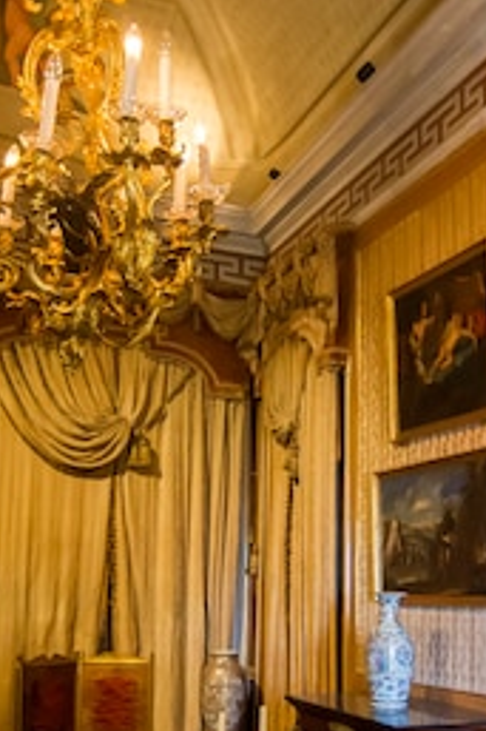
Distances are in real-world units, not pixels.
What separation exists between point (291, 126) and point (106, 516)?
334 cm

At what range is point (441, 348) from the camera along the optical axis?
5196mm

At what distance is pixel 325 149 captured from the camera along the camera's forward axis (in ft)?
21.6

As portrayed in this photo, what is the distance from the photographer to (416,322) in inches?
216

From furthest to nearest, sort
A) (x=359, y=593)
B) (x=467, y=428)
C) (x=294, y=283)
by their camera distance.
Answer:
(x=294, y=283)
(x=359, y=593)
(x=467, y=428)

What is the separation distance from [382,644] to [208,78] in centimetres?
492

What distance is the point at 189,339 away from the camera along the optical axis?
7765 mm

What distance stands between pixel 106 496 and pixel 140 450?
1.52ft

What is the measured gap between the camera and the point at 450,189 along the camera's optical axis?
535 cm

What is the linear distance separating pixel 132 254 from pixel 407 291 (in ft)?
7.67

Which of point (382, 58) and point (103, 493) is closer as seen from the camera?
point (382, 58)

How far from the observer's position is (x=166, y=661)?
717 centimetres

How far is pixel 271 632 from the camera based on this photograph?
677 cm

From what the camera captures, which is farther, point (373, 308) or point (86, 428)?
point (86, 428)

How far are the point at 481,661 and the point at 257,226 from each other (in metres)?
4.48

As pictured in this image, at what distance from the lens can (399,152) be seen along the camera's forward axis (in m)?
5.96

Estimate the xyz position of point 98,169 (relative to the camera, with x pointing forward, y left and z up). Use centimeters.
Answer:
(394, 59, 77)

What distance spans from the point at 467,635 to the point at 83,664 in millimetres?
2890

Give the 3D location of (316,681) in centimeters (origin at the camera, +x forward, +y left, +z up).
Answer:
(600, -51, -220)

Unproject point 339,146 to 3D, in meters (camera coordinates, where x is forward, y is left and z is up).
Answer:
(6.43, -0.67, 1.43)

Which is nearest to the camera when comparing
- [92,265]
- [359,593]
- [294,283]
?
[92,265]

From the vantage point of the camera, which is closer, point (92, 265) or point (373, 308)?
point (92, 265)

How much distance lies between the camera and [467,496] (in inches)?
188
